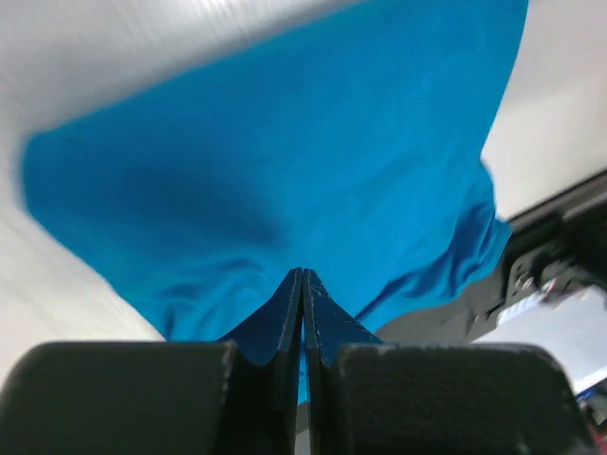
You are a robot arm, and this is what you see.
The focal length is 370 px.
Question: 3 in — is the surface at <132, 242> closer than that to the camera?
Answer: No.

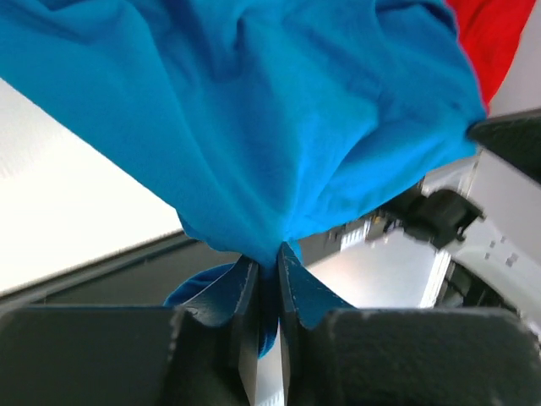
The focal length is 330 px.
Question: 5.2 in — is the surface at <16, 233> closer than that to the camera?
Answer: No.

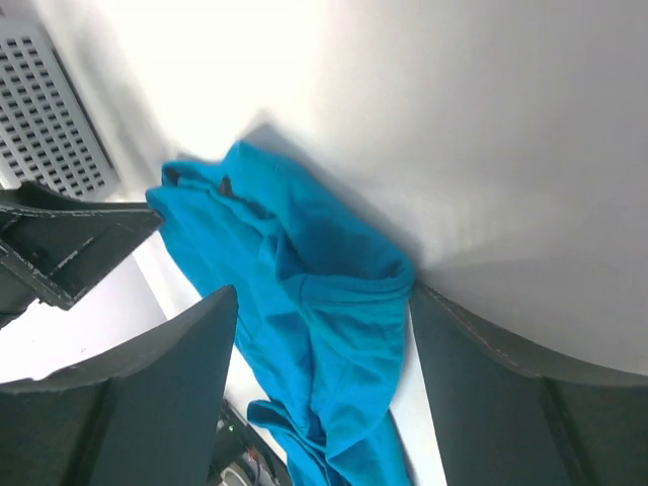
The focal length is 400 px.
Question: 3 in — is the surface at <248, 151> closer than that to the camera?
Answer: No.

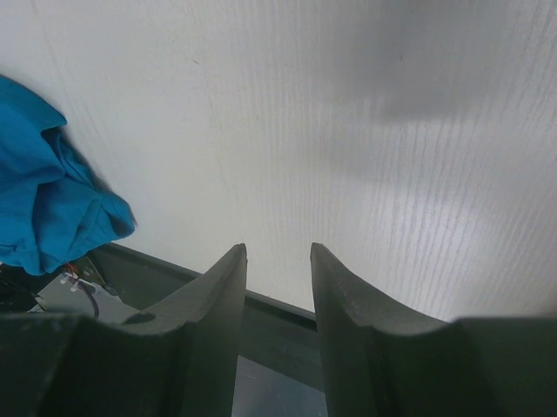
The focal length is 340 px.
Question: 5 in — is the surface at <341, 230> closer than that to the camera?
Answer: No.

